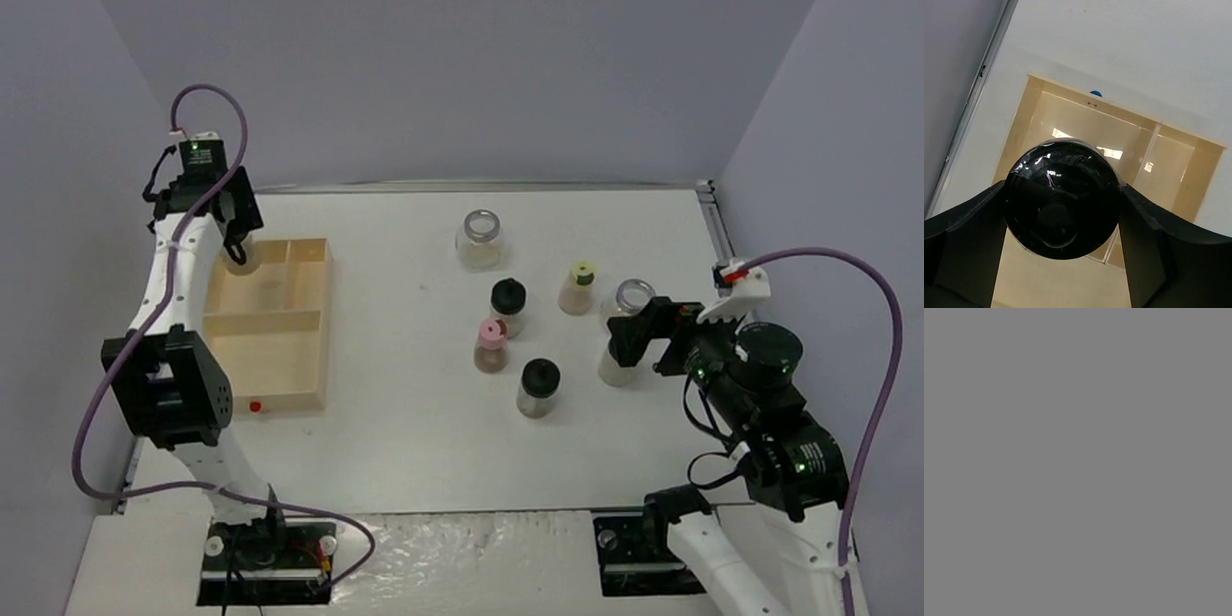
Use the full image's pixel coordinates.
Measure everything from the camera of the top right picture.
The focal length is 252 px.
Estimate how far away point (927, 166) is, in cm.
35.6
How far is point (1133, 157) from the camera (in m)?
0.334
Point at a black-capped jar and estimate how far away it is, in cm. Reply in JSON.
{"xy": [1061, 199], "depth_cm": 11.4}
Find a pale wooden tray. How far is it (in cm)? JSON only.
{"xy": [1199, 186], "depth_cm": 28.1}
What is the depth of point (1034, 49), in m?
0.338
